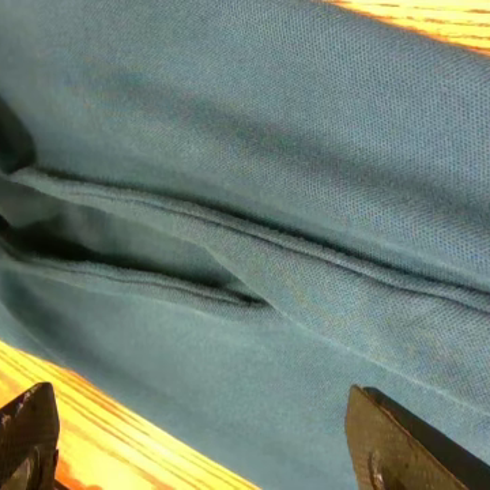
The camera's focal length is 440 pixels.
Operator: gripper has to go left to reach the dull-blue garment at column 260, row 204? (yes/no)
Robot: No.
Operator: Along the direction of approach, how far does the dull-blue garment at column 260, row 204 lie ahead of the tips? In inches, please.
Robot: Estimated 3.3in.
